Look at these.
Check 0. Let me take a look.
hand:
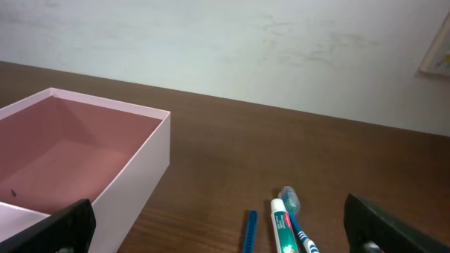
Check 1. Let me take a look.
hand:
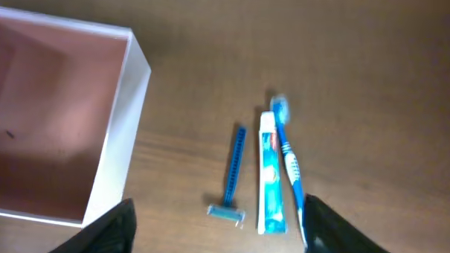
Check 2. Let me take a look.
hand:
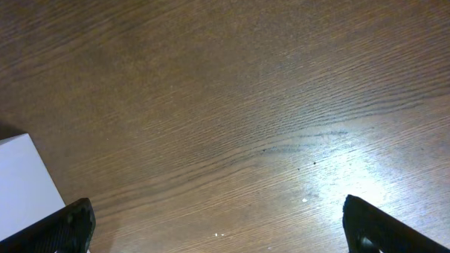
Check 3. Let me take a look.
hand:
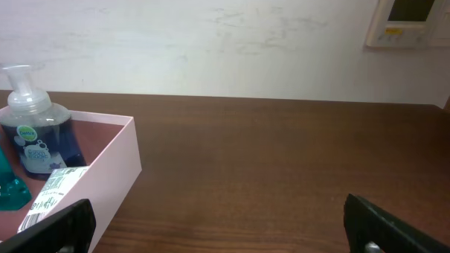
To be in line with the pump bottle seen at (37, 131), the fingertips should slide 0.220 meters left.
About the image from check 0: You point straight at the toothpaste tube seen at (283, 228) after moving 0.083 meters right and 0.149 meters down.
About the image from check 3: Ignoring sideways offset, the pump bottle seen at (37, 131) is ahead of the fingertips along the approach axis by 0.198 meters.
